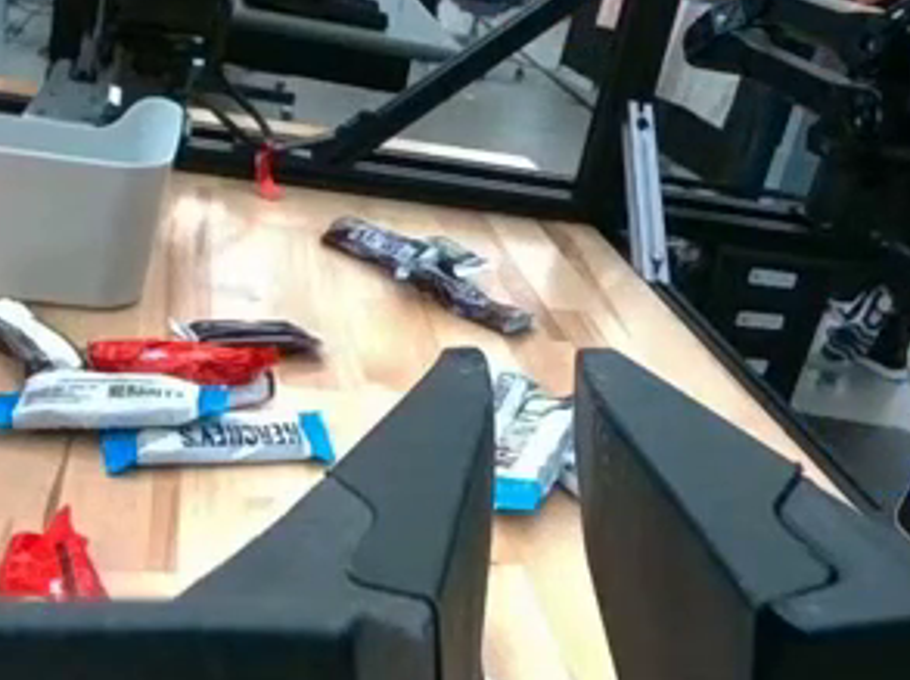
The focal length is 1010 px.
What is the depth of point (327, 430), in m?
0.419
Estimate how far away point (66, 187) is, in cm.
47.3
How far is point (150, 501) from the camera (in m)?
0.356
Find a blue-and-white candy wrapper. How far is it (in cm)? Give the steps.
Position in the image: (253, 436)
Endpoints: (103, 446), (326, 436)
Span in the image = sqrt((326 - 103)**2 + (446 - 436)**2) = 223 px
Real span ~ 8.7 cm
Distance = focal length * real span / span in the image = 1010 * 8.7 / 223 = 39.4 cm
